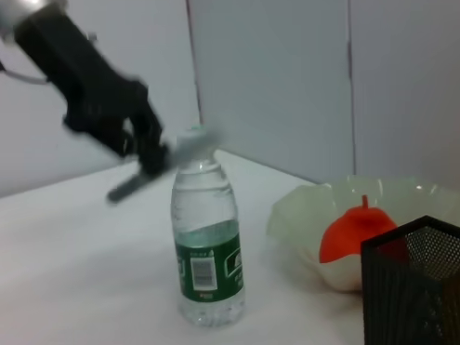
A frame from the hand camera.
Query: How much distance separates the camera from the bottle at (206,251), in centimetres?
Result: 48.6 centimetres
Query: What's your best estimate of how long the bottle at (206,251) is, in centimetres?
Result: 15.3 centimetres
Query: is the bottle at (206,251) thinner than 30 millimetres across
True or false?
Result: False
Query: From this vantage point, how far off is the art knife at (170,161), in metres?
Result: 0.497 metres
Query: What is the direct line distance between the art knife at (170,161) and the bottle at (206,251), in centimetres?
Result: 8.5 centimetres
